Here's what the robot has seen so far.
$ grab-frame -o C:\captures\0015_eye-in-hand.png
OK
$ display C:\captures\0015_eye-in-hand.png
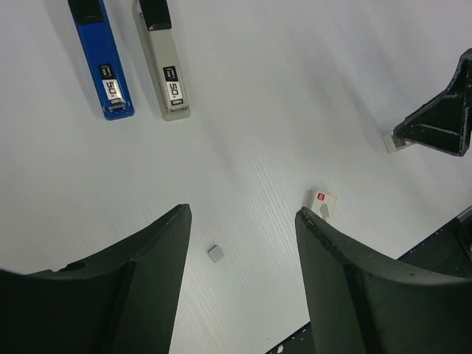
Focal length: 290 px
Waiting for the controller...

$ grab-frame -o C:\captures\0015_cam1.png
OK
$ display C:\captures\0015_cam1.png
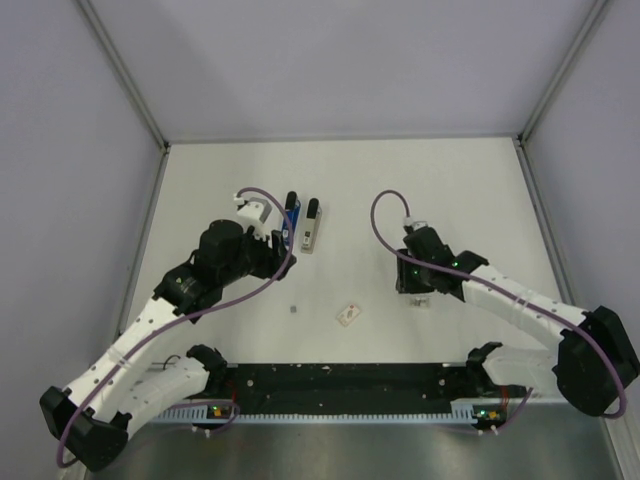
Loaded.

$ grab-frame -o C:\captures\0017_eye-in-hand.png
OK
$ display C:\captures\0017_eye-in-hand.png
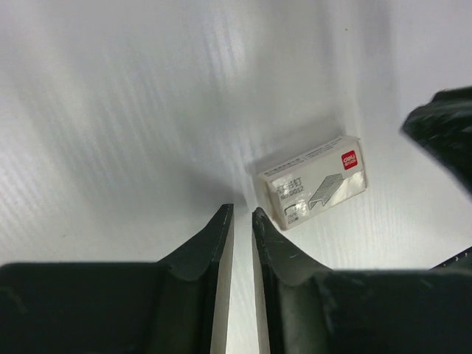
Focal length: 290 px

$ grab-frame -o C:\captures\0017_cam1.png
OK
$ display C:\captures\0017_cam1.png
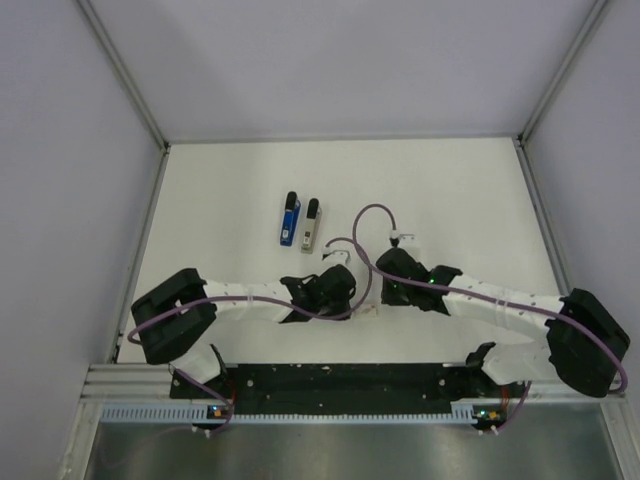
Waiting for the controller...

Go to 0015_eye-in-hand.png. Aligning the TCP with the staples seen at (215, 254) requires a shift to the left.
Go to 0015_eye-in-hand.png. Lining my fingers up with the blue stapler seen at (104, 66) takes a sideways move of 13.8 cm to the left.
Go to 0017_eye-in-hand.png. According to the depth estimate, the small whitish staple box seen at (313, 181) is 14.5 cm from the camera.
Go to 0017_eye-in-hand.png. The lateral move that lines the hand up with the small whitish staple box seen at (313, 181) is 3.6 cm to the right.
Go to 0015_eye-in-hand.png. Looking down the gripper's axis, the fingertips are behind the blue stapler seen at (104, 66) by 18.5 cm.
